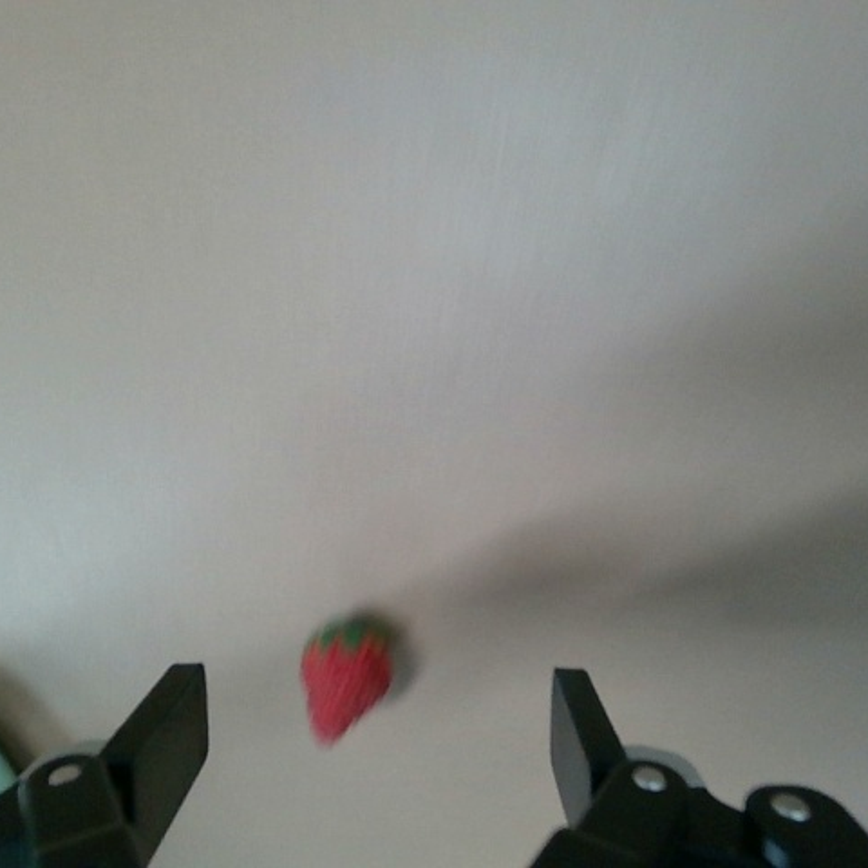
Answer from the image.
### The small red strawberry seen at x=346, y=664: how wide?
4.1 centimeters.

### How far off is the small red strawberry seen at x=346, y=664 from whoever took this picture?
24.6 centimeters.

